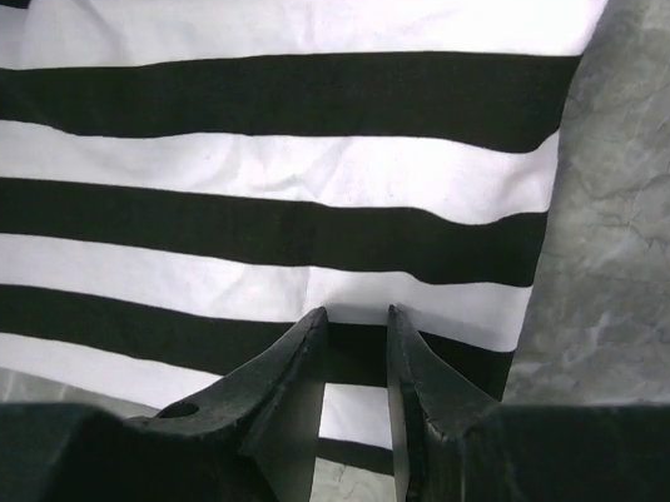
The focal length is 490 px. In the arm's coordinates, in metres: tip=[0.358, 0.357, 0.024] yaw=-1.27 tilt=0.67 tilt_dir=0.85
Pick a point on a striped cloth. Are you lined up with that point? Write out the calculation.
Striped cloth: at (217, 149)
Where the gripper would land if lowered vertically: (355, 320)
Offset right in the image: about -0.041 m
Offset up in the image: about 0.049 m
Image right, in the arm's axes = (cos(yaw), sin(yaw)) = (cos(-1.27), sin(-1.27)) = (0.296, -0.955)
Image up, in the arm's axes = (-sin(yaw), cos(yaw)) = (0.955, 0.296)
Move = offset right * image right + offset up * image up = -0.041 * (0.296, -0.955) + 0.049 * (0.955, 0.296) = (0.035, 0.054) m
Goal = tip + move = (0.358, 0.357) + (0.035, 0.054) = (0.393, 0.411) m
Distance to move = sqrt(0.035^2 + 0.054^2) = 0.064 m
Lined up (within 0.02 m)? 0.064 >= 0.02, so no
